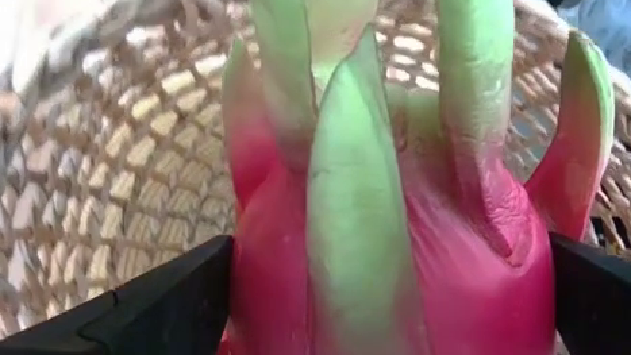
Which one is closer to the lens, the spot at pixel column 315, row 134 or the spot at pixel column 2, row 159, in this image?
A: the spot at pixel column 2, row 159
B: the spot at pixel column 315, row 134
B
Depth reading at the pink dragon fruit near column 380, row 267?
A: 7.9 centimeters
B: 29.4 centimeters
C: 15.2 centimeters
D: 56.6 centimeters
A
Checking: how far is the spot at pixel column 293, row 261 from my camera right now?
A: 29.1 centimeters
B: 8.5 centimeters
C: 15.7 centimeters
B
Looking at this photo, what's the depth of the spot at pixel column 545, row 292?
A: 3.1 centimeters
B: 5.2 centimeters
C: 14.9 centimeters
D: 8.8 centimeters
D
Find the distance between the spot at pixel column 312, row 217 and the camera.
A: 8.0 centimeters
B: 17.4 centimeters
C: 82.5 centimeters
D: 37.9 centimeters
A
